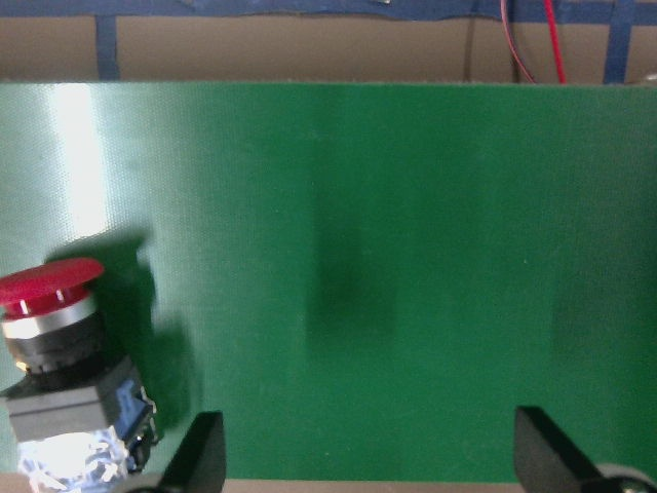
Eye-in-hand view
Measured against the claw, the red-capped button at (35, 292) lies left.
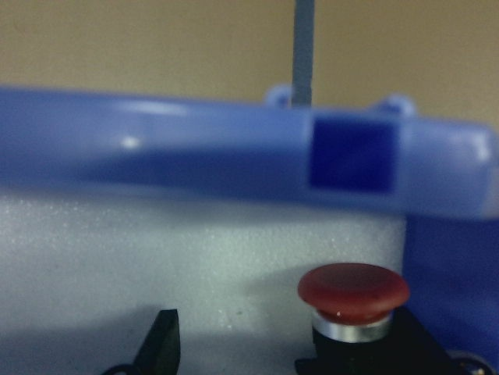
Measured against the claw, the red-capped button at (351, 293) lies right.
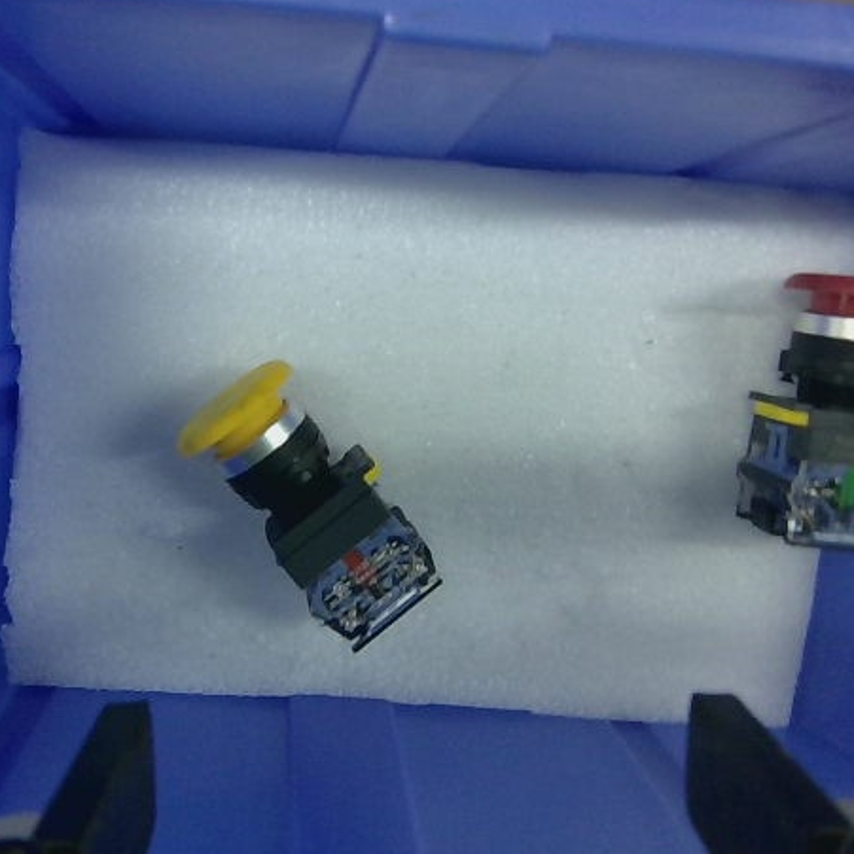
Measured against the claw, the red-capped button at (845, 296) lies right.
